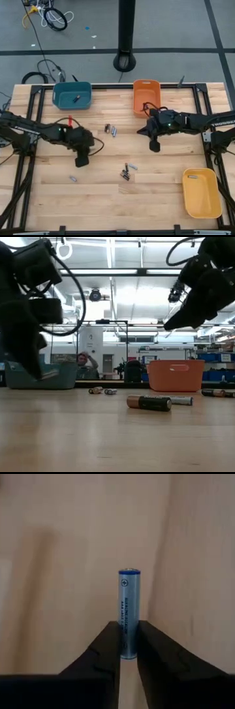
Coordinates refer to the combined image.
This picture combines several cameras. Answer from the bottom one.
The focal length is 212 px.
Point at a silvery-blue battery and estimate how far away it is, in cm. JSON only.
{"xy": [128, 607], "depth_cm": 9.8}
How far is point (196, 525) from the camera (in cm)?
14.8
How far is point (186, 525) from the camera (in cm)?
14.7
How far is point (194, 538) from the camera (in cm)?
14.7
